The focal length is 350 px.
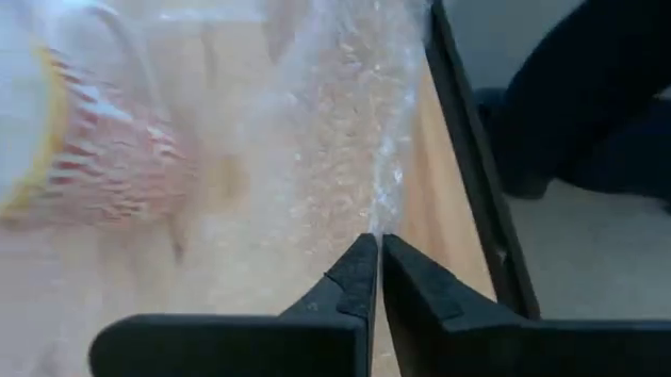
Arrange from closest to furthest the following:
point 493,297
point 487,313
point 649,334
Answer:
point 649,334
point 487,313
point 493,297

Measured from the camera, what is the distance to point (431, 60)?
245 mm

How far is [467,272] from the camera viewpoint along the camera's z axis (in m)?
0.214

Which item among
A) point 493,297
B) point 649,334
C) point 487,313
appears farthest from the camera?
point 493,297

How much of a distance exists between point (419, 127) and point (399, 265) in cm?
17.1

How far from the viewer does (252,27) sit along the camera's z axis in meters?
0.257

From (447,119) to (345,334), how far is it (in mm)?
224

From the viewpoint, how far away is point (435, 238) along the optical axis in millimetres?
220

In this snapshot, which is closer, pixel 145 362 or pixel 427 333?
pixel 145 362

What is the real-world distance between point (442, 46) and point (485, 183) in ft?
0.340

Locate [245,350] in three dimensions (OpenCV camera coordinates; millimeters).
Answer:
(-9, 17, 36)

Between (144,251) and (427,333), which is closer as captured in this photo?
(427,333)

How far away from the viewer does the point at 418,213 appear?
22.5 centimetres

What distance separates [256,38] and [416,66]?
0.119 metres

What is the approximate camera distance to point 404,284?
75mm

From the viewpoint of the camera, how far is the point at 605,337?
0.110 feet

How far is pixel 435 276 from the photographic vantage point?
7.6 cm

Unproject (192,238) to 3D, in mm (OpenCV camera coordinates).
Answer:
(-95, 33, 228)

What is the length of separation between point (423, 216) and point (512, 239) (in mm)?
57

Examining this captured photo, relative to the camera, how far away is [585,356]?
0.111ft

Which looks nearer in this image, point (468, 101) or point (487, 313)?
point (487, 313)

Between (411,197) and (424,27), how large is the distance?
125mm

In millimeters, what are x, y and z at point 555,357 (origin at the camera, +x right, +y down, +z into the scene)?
(22, 17, 34)
